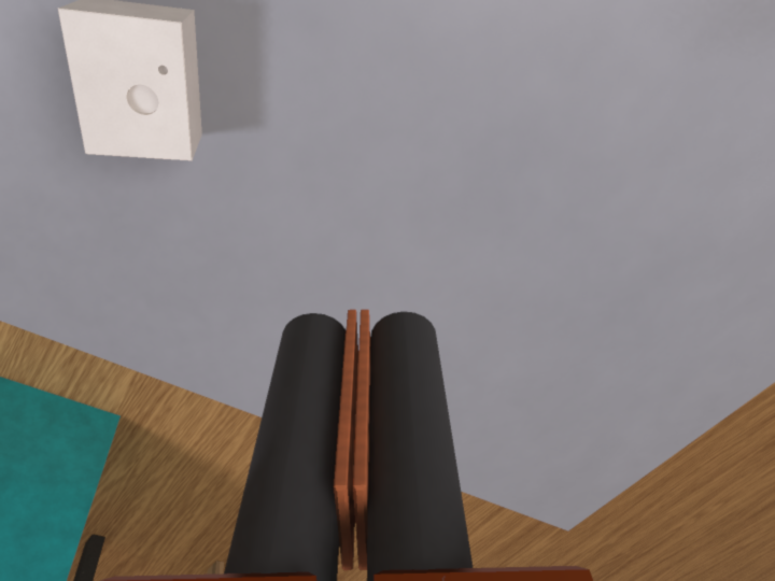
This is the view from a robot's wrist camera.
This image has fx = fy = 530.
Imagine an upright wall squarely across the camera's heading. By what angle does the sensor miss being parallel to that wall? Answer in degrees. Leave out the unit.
54
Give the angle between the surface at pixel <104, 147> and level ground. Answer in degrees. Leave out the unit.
0
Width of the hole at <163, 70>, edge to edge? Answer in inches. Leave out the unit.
0.2
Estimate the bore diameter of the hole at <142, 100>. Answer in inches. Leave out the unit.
0.6
